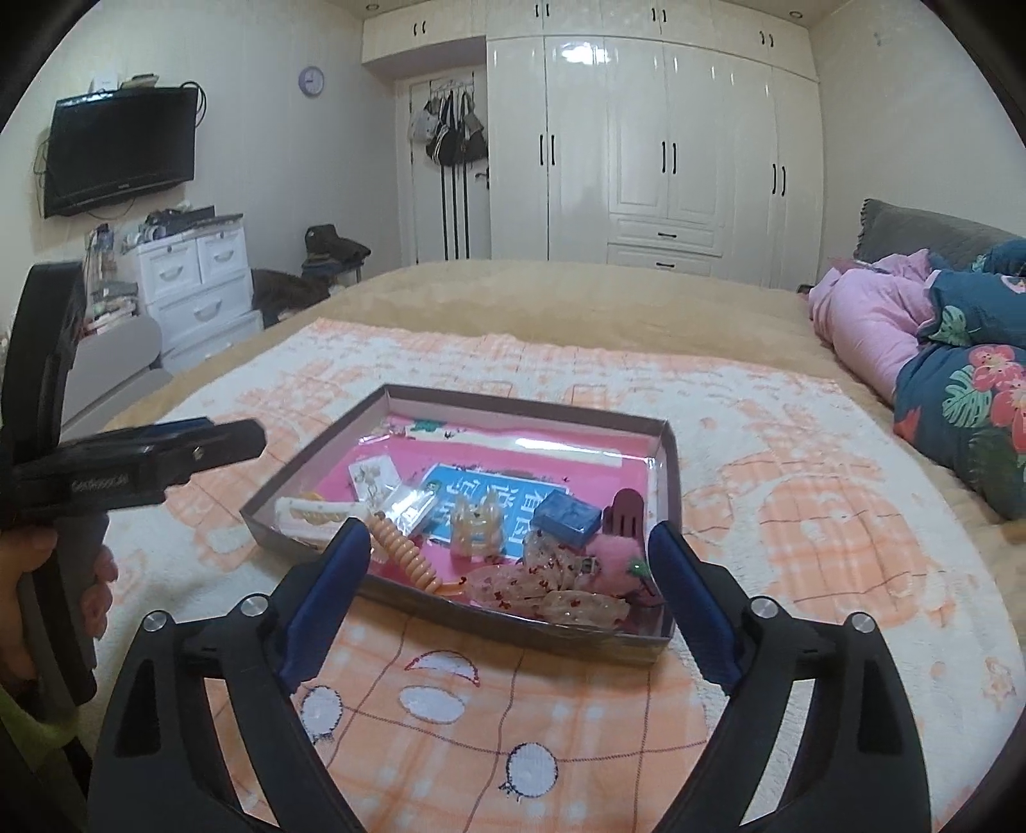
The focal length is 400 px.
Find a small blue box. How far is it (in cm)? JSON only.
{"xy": [568, 519], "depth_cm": 25.9}
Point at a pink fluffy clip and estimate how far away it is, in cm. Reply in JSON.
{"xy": [613, 558], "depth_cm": 19.4}
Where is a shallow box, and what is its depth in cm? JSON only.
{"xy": [667, 462], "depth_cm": 31.4}
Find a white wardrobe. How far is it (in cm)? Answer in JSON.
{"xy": [674, 148], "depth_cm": 190.3}
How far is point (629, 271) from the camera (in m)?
1.396
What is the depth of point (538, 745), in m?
0.147
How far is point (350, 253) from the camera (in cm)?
208.1
